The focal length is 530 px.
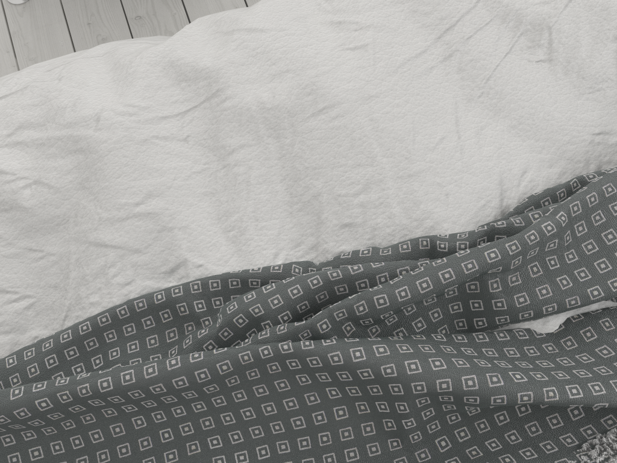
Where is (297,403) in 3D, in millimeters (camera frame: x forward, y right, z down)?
(528, -11, 170)

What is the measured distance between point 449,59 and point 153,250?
0.43 m

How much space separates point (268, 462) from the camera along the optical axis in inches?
21.0

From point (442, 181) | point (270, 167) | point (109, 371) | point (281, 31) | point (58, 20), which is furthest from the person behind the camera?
point (58, 20)

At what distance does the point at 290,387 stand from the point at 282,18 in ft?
1.53

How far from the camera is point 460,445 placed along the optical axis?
526 mm

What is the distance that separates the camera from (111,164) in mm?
647

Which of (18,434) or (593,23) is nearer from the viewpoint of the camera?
(18,434)

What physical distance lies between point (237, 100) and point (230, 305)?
26cm

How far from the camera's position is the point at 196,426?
547 mm

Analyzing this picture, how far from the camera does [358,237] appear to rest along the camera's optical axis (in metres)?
0.61

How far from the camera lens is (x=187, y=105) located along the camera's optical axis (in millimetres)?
686

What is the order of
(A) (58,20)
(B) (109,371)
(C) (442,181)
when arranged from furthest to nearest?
(A) (58,20) > (C) (442,181) > (B) (109,371)

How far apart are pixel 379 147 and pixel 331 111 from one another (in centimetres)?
7

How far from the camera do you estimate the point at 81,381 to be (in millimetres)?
515

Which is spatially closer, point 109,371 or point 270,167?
point 109,371

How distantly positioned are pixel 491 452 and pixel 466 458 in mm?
24

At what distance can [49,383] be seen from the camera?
520mm

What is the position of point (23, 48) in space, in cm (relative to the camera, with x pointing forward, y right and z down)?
(131, -70, -45)

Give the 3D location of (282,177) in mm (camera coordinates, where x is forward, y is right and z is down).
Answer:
(643, -32, -65)

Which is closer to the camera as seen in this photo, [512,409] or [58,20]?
[512,409]

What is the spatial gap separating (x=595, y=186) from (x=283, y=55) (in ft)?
1.28

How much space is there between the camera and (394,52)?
0.66 metres
